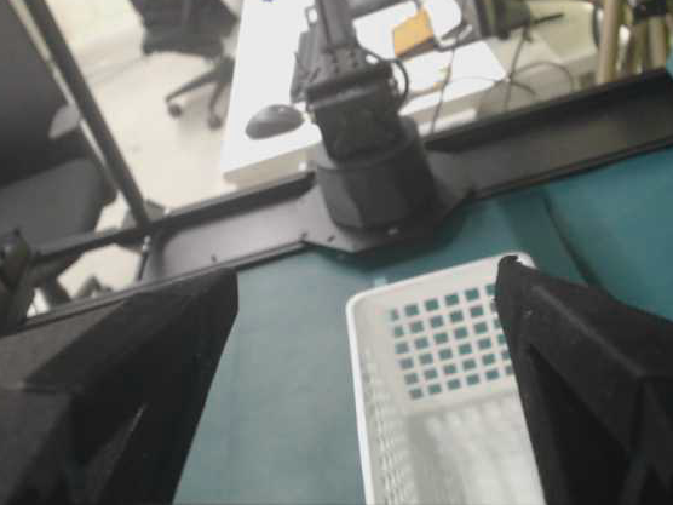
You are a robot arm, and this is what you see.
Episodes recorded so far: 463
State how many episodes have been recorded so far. 463 episodes have been recorded so far.
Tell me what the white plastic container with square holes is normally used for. It is normally used for holding and carrying small items.
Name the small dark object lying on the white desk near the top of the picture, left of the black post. It is a computer mouse.
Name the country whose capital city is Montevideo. Uruguay
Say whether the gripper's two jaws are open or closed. The jaws are open, with a wide gap between them.
distance from camera to the basket at column 433, row 367? Use centimeters. Round it. 60 centimeters
